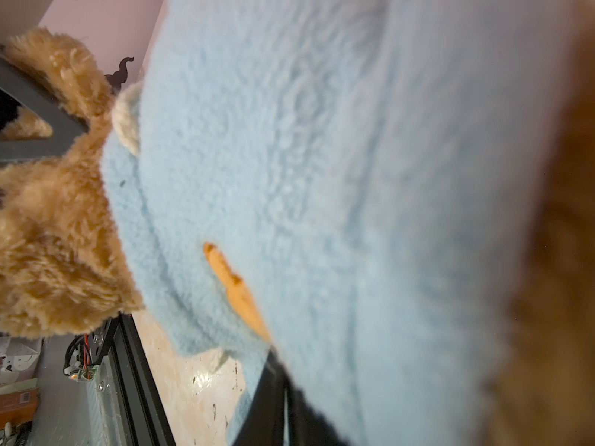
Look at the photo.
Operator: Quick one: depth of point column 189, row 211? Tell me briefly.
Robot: I'd estimate 6.9 cm.
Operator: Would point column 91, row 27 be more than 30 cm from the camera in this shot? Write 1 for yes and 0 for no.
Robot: 1
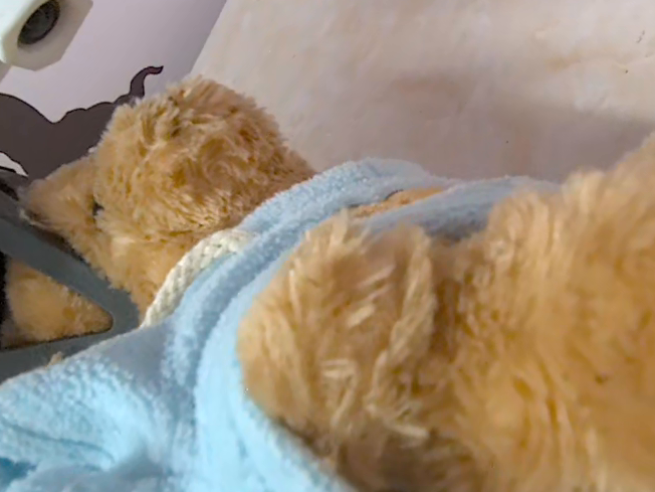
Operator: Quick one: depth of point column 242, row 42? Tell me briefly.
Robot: I'd estimate 59.5 cm.
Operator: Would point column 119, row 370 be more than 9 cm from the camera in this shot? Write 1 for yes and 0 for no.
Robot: 1
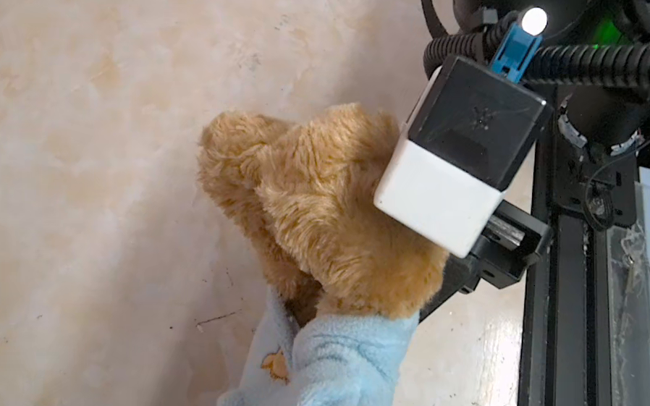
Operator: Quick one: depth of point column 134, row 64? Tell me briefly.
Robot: I'd estimate 50.1 cm.
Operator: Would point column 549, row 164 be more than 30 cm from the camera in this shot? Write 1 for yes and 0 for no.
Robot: 1
